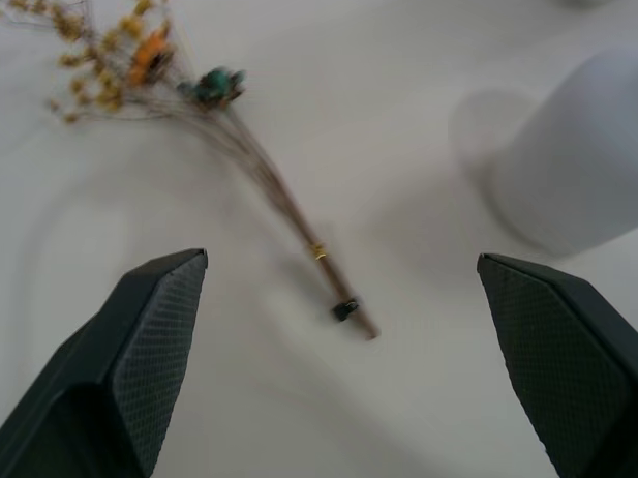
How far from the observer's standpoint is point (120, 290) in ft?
0.240

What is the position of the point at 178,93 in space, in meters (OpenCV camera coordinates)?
(-0.077, -0.080, 0.221)

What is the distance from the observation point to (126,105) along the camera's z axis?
0.224m

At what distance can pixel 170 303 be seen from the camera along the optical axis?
7.7 cm

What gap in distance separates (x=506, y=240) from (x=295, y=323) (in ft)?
0.343

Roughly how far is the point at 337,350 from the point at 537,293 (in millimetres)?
100

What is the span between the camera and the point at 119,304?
0.226 ft

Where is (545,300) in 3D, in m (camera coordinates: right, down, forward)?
(0.042, 0.012, 0.076)

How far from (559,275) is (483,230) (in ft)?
0.382

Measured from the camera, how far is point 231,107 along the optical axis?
0.214 metres

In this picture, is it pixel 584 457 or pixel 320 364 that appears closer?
pixel 584 457

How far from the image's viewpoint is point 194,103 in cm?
21.8

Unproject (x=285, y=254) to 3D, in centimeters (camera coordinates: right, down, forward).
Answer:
(-1.5, 0.7, 18.2)

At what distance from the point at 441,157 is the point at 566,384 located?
0.512 feet

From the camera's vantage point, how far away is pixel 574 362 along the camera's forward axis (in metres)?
0.068

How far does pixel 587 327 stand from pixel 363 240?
12.4cm

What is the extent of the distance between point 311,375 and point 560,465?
10.1cm

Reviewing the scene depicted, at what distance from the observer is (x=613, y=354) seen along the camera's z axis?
6.1cm

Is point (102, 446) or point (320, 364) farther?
point (320, 364)

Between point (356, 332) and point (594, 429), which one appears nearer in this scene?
point (594, 429)

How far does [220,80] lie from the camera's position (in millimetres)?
215
